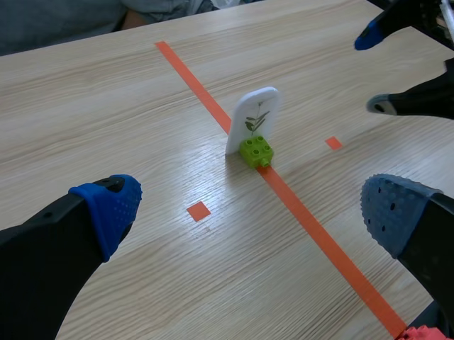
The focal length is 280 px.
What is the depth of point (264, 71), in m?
0.455
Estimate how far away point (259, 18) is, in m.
0.543
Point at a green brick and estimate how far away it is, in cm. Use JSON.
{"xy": [256, 151], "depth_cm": 34.3}
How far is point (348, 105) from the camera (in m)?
0.429
